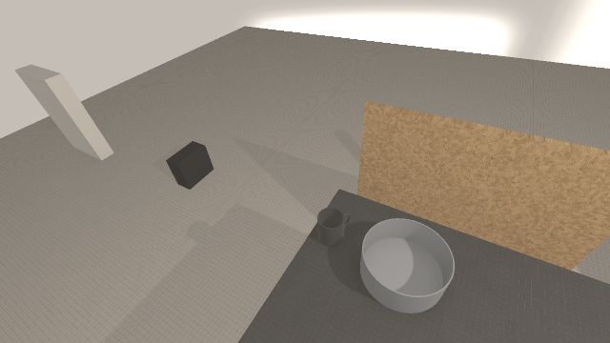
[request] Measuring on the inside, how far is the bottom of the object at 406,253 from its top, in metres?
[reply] 0.102
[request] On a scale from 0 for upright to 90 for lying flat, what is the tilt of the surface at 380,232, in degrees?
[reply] 1
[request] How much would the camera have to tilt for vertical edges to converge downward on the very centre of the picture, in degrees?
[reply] 48
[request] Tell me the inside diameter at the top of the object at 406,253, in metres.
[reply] 0.250
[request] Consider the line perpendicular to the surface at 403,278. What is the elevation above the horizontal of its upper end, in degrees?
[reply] 90
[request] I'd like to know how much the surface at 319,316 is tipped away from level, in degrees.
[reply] 0
